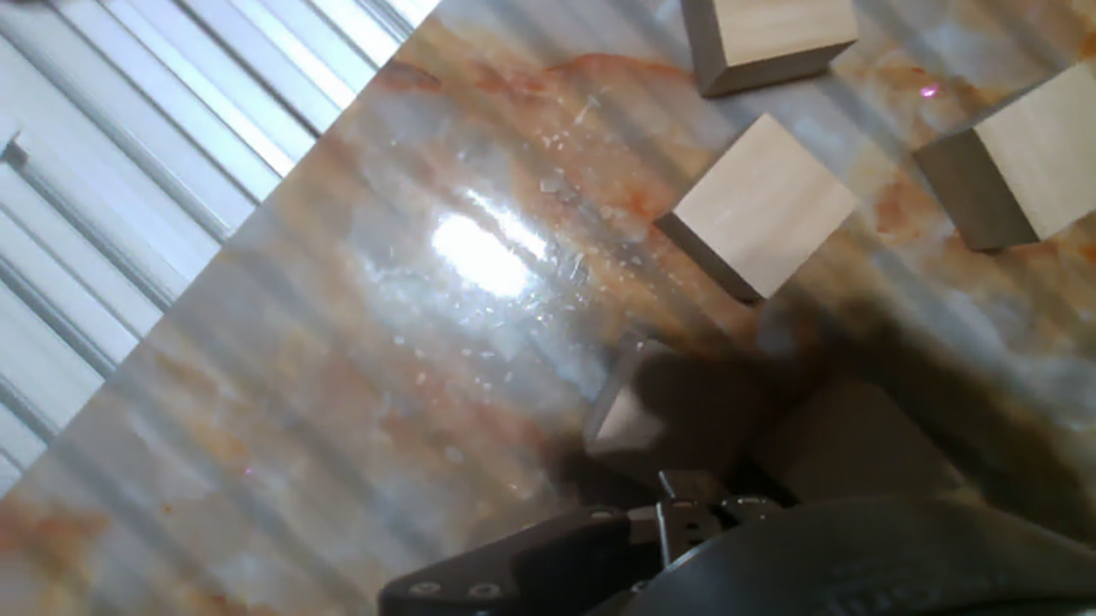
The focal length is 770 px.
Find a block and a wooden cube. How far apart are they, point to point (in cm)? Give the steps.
Block: pixel (1011, 170), depth ≈ 34.8 cm
Wooden cube: pixel (766, 204), depth ≈ 34.3 cm
Offset in the image plane ≈ 11.1 cm
Depth offset = 34.8 - 34.3 = 0.5 cm
Straight-line distance = √(offset in the image plane² + depth offset²) = √(11.1² + 0.5²) = 11.1 cm
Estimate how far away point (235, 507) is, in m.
0.40
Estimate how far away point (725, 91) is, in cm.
39.2
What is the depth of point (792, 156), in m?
0.34
